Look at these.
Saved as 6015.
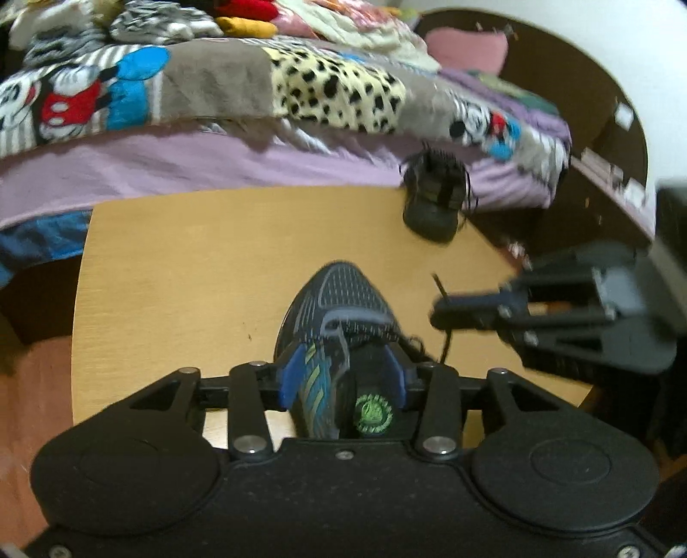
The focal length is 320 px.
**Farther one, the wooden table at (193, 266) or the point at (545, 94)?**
The point at (545, 94)

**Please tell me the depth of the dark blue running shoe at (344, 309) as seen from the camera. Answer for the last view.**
256 millimetres

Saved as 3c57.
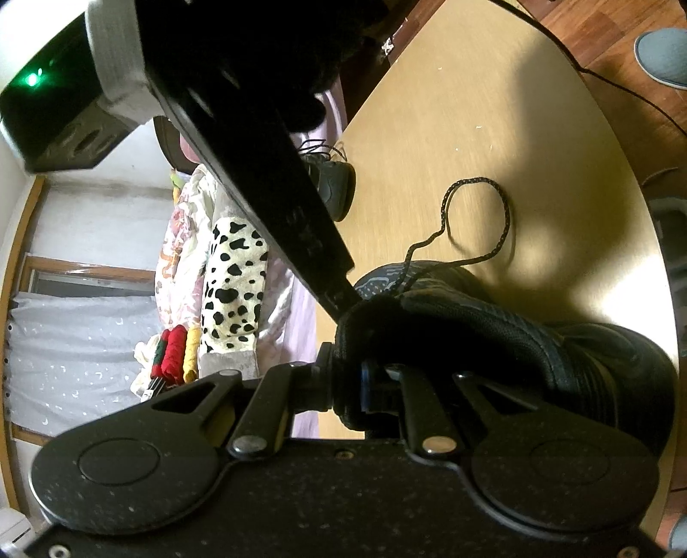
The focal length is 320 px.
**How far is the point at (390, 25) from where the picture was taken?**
947 millimetres

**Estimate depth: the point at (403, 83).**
350 millimetres

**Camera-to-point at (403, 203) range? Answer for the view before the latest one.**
561 millimetres

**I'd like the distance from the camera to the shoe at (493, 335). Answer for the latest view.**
113 millimetres

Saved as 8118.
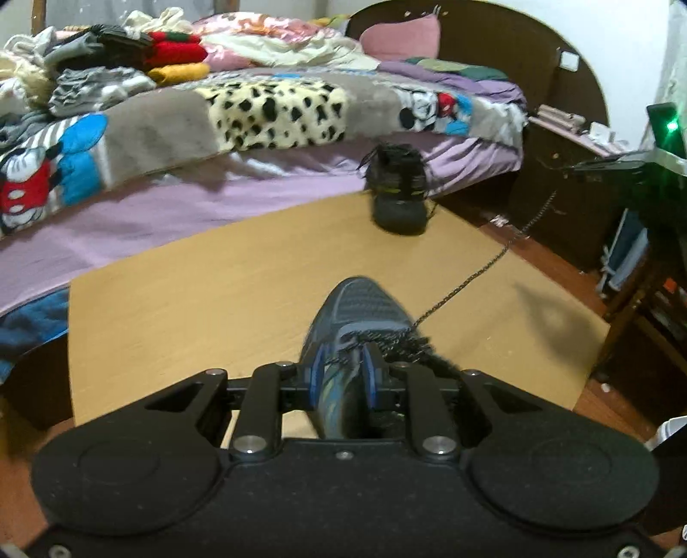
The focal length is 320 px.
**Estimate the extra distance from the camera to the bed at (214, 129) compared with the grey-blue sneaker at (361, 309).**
180 millimetres

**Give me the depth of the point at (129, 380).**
244 millimetres

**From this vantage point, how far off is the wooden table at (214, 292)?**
352 millimetres

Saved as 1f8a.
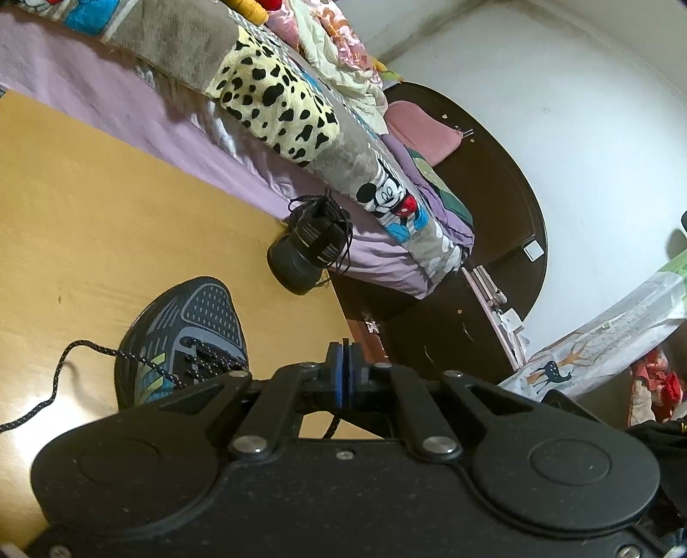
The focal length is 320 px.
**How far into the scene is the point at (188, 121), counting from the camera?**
426 millimetres

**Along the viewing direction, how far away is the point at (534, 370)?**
984 millimetres

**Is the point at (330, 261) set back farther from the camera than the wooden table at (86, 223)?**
Yes

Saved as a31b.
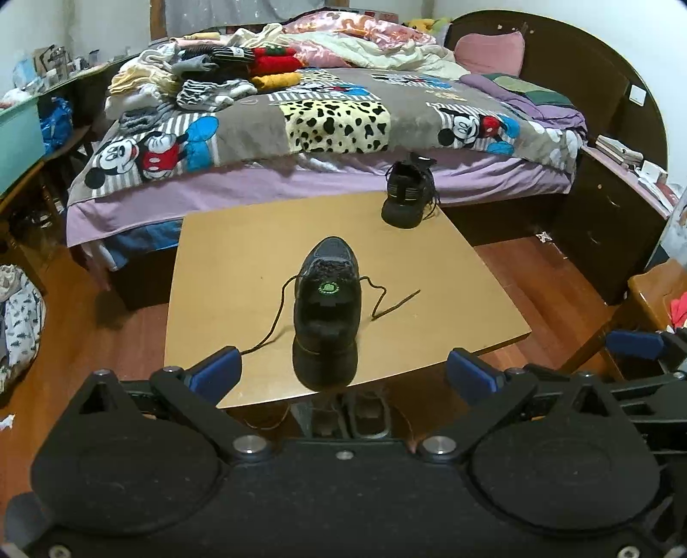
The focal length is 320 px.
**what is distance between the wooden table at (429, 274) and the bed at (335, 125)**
460 millimetres

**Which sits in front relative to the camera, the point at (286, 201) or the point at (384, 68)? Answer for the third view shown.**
The point at (286, 201)

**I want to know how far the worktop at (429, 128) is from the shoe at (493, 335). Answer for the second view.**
257 millimetres

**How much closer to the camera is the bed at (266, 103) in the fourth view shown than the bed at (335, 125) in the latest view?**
289 millimetres

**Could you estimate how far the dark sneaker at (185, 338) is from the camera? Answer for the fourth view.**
208 millimetres

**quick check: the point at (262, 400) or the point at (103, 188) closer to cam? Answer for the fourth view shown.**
The point at (262, 400)

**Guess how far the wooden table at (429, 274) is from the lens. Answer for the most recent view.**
613 millimetres

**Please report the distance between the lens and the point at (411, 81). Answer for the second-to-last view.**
2097 millimetres

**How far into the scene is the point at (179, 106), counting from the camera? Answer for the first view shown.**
376 millimetres

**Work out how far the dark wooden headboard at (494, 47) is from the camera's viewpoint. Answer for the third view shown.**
1118 millimetres

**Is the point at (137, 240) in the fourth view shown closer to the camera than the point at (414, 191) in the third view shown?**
Yes

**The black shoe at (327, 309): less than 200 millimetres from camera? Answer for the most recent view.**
No

